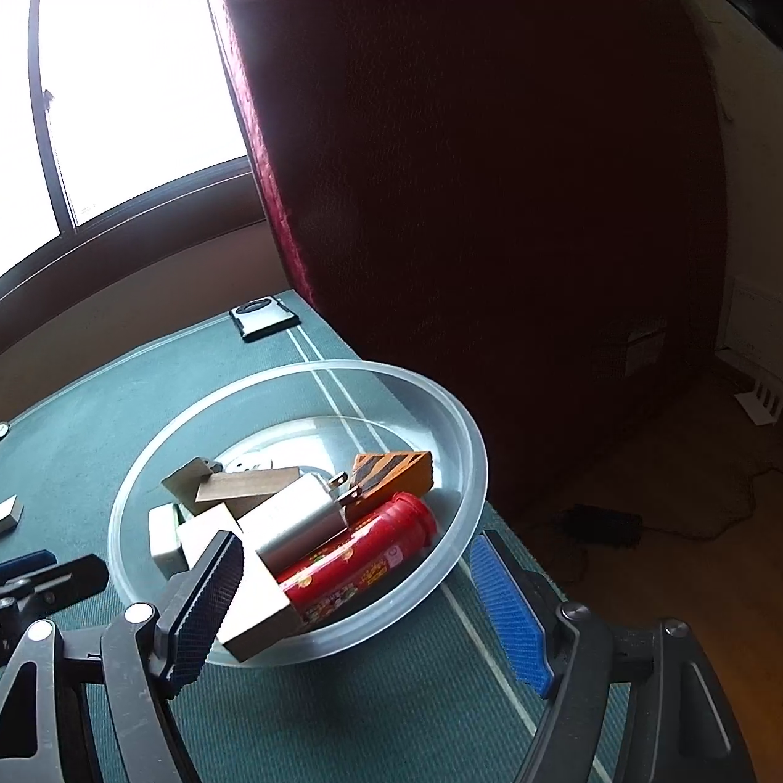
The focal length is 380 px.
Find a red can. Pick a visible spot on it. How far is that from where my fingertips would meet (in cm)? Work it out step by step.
Where the fingertips would meet: pixel (362, 538), depth ≈ 12.9 cm
Red can: pixel (341, 569), depth ≈ 15.5 cm
Ahead = object depth − fingertip depth = 15.5 − 12.9 = 2.6 cm
Right of the fingertips ≈ -0.8 cm
Down from the fingertips ≈ 2.1 cm
Distance = √(ahead² + right² + down²) = √(2.6² + (-0.8)² + 2.1²) = 3.4 cm
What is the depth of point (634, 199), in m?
0.609
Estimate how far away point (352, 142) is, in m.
0.422
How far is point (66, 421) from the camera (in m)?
0.414
